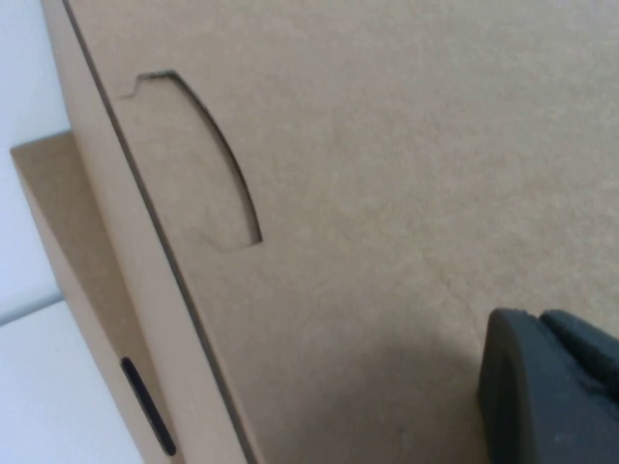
Input: Is the cardboard panel located at (386, 193) less than 3 in out from the lens?
Output: No.
Input: distance from camera to the point at (73, 327)?
Output: Approximately 16.6 in.
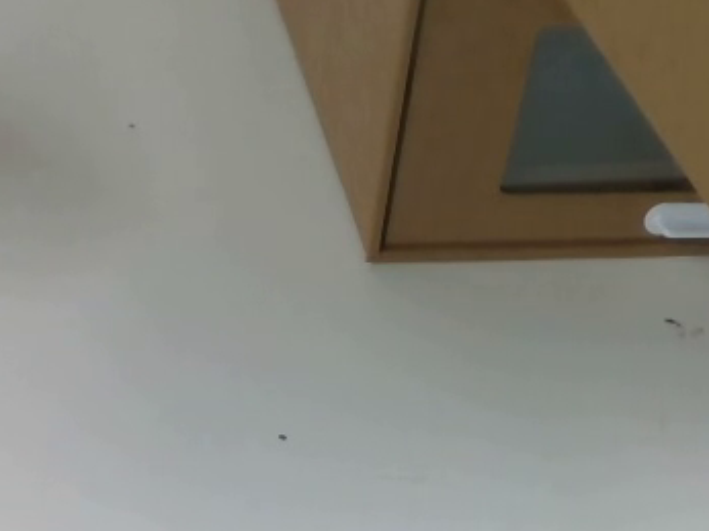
Input: Is the point at (529, 288) less than 30 in out from the lens?
Output: Yes.
Input: distance from camera to the point at (29, 244)?
Output: Approximately 20.4 in.
